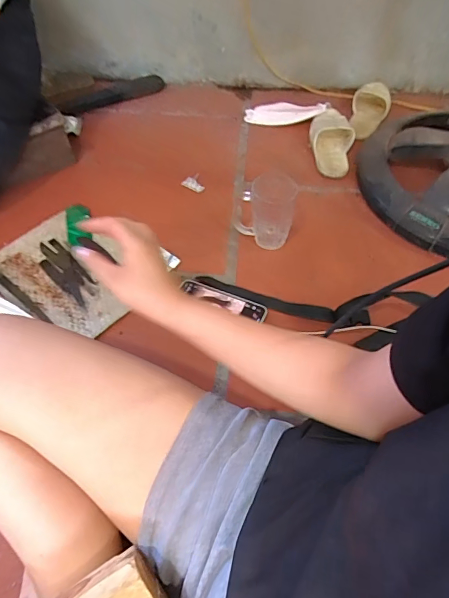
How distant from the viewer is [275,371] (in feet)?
1.261

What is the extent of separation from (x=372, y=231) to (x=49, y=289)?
612 millimetres

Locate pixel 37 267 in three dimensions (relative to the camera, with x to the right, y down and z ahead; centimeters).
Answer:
(-33.5, -4.9, 75.9)

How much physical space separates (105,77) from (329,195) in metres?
0.734

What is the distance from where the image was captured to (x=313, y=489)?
31.3 centimetres

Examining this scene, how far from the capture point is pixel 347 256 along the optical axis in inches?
30.52

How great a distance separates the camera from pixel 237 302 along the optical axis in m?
0.688

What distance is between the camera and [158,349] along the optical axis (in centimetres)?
64.1

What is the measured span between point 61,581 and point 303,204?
2.461 ft

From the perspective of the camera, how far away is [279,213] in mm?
714

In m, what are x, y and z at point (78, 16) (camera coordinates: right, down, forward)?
(-0.360, -0.693, 1.127)

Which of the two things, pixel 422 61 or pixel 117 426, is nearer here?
pixel 117 426

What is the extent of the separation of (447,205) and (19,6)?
83.0cm

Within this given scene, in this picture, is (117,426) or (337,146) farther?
(337,146)

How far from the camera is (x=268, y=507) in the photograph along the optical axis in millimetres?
322

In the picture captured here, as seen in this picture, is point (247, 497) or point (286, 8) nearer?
point (247, 497)

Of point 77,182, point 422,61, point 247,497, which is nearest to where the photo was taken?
point 247,497

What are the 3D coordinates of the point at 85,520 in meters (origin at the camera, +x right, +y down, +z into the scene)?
(-0.137, 0.223, 0.383)

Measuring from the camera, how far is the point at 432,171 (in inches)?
35.74

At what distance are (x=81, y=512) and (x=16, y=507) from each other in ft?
0.191

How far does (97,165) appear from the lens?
933 mm

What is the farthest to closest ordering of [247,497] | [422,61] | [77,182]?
1. [422,61]
2. [77,182]
3. [247,497]

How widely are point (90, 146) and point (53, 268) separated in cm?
35.5
